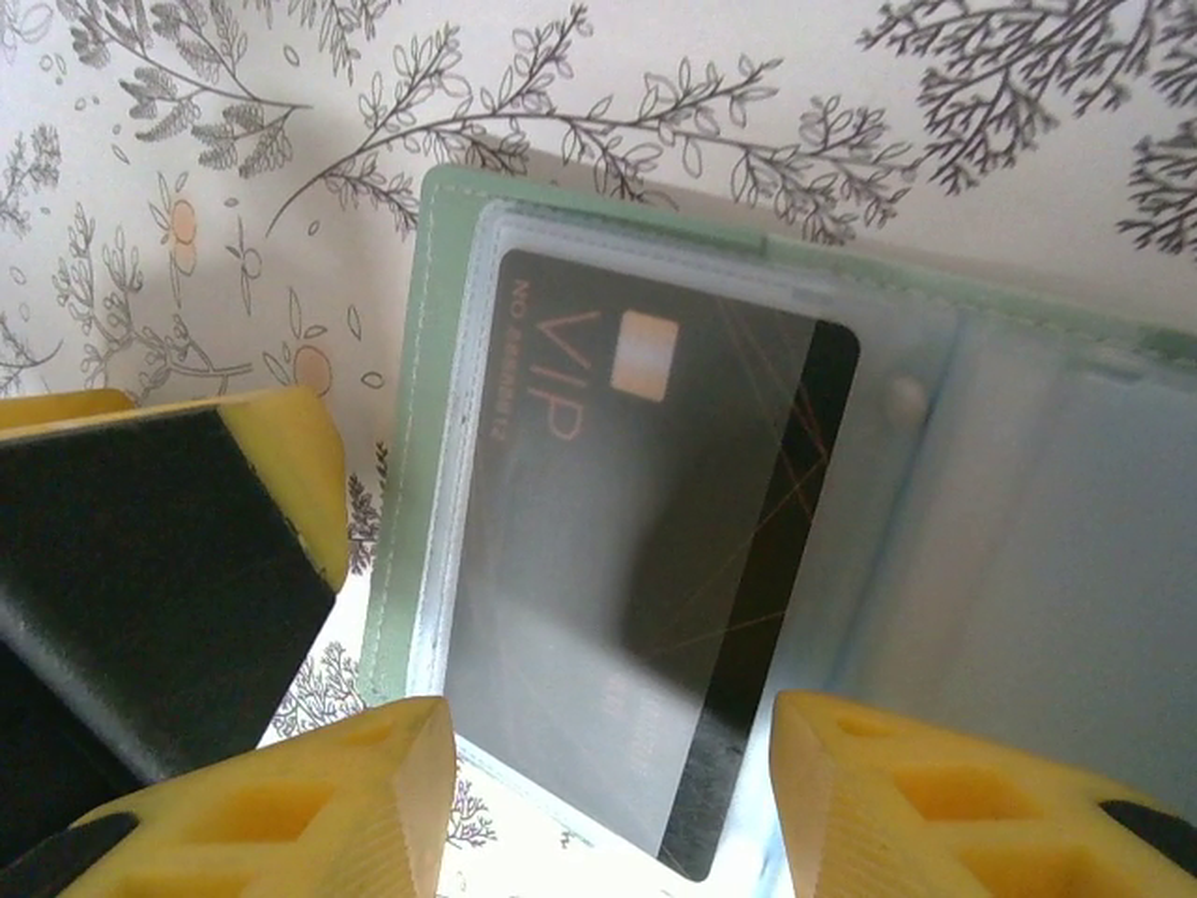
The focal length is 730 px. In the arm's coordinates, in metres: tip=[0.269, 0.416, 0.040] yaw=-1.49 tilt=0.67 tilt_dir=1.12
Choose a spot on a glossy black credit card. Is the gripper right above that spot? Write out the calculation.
Glossy black credit card: at (636, 543)
Spot straight below the gripper: (691, 667)
Offset right in the image ≈ -0.010 m
Offset up in the image ≈ 0.018 m
Image right, in the arm's axes = (cos(yaw), sin(yaw)) = (cos(-1.49), sin(-1.49)) = (0.081, -0.997)
Image up, in the arm's axes = (-sin(yaw), cos(yaw)) = (0.997, 0.081)
Move = offset right × image right + offset up × image up = -0.010 × (0.081, -0.997) + 0.018 × (0.997, 0.081) = (0.017, 0.011) m
Target = tip + move = (0.269, 0.416) + (0.017, 0.011) = (0.286, 0.427) m
Distance to move = √(0.017² + 0.011²) = 0.02025 m
Lined up (within 0.02 m)? 0.02025 ≥ 0.02, so no
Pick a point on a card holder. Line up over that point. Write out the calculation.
Card holder: at (416, 375)
Spot straight below the gripper: (691, 667)
Offset right in the image ≈ -0.058 m
Offset up in the image ≈ 0.044 m
Image right, in the arm's axes = (cos(yaw), sin(yaw)) = (cos(-1.49), sin(-1.49)) = (0.081, -0.997)
Image up, in the arm's axes = (-sin(yaw), cos(yaw)) = (0.997, 0.081)
Move = offset right × image right + offset up × image up = -0.058 × (0.081, -0.997) + 0.044 × (0.997, 0.081) = (0.039, 0.061) m
Target = tip + move = (0.269, 0.416) + (0.039, 0.061) = (0.308, 0.477) m
Distance to move = √(0.039² + 0.061²) = 0.072 m
Already lined up (within 0.02 m)? 0.072 ≥ 0.02, so no
